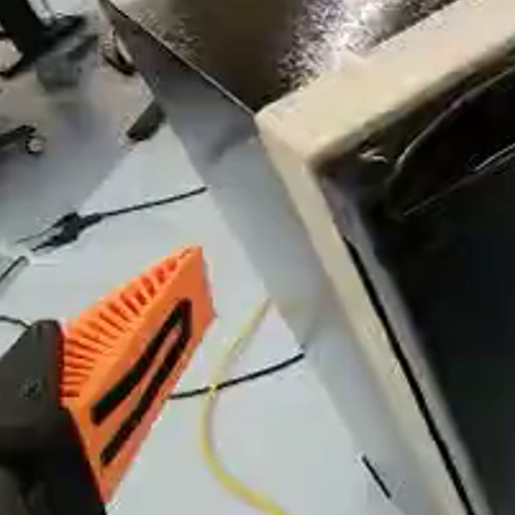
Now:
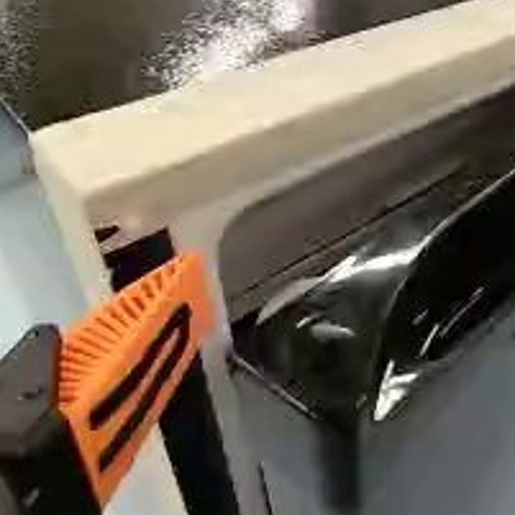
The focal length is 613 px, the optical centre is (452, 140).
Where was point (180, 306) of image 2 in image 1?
on the gripper
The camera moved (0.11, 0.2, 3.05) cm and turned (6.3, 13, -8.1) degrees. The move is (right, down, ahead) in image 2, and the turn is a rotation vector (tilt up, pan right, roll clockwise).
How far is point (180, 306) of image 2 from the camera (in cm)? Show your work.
Match in image 1: it moves with the camera, so can't triangulate
Estimated depth ≈ 16.2 cm
